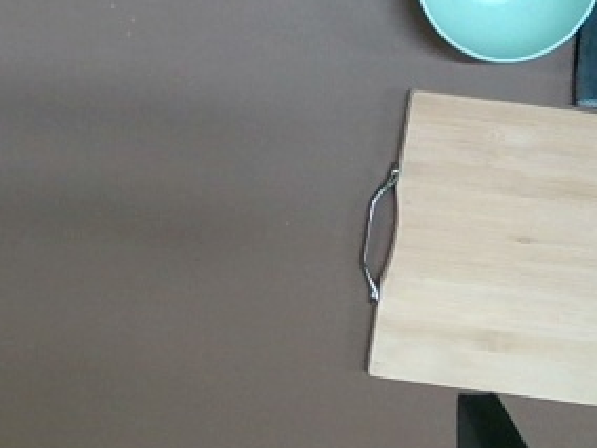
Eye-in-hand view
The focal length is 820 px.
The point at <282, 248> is 0.0 cm above the table.
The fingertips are 48.1 cm off the table.
